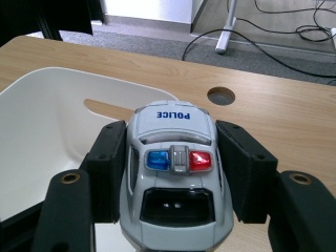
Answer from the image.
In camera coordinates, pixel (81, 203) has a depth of 5.6 cm.
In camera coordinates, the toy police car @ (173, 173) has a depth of 7.6 cm.
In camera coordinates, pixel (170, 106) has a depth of 9.4 cm.
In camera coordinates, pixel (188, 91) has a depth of 43.1 cm.
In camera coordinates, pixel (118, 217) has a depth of 7.8 cm.
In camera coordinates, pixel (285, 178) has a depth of 6.9 cm.
